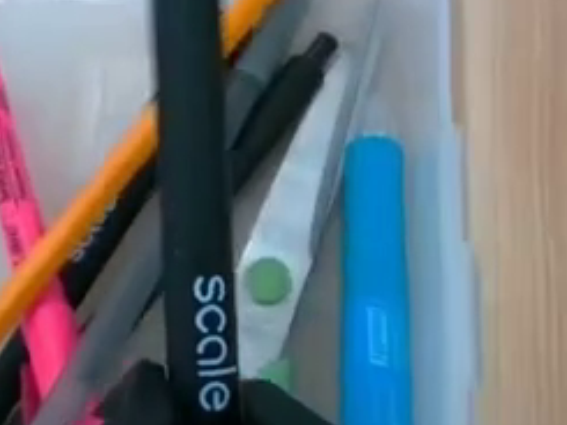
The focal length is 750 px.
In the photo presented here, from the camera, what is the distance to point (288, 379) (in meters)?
0.160

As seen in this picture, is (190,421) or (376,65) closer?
(190,421)

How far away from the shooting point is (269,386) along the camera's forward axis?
102 mm

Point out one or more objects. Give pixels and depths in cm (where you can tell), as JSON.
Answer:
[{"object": "clear box", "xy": [422, 142]}, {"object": "black pen", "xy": [188, 167], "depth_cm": 9.6}]

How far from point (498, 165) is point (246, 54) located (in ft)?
0.210

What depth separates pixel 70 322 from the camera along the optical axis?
15.3 centimetres

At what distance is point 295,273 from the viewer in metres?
0.170

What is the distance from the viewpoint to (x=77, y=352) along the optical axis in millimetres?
144

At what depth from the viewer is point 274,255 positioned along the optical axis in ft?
0.562

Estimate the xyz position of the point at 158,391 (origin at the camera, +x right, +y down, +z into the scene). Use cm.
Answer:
(-1.7, 2.4, 9.8)

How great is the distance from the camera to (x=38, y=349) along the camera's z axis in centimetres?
14.8

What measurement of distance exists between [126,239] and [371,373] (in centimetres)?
5.8

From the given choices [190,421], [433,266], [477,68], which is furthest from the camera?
[477,68]

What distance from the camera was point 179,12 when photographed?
0.320ft

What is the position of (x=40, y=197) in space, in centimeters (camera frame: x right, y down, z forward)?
(-6.2, -0.4, 18.7)

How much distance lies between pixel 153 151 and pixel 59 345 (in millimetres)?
50

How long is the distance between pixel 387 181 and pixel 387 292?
2.5 centimetres

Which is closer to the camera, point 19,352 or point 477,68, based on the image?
point 19,352
